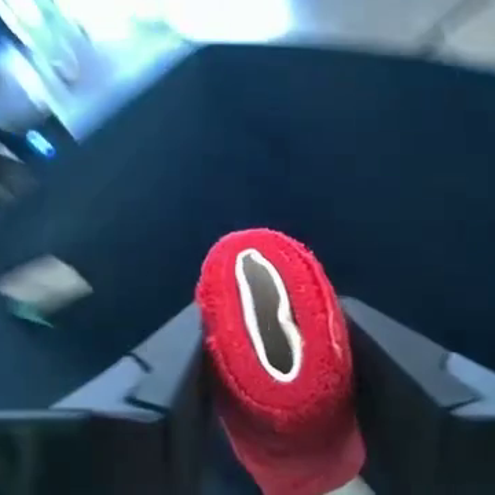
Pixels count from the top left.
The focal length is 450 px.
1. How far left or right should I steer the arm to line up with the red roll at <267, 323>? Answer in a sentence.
The side-to-side move that centers the gripper on the red roll at <267, 323> is 0.6 cm left.
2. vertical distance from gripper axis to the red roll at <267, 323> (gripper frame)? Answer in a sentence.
In the tool frame, the up-or-down offset from the tool line to the red roll at <267, 323> is 1.2 cm up.
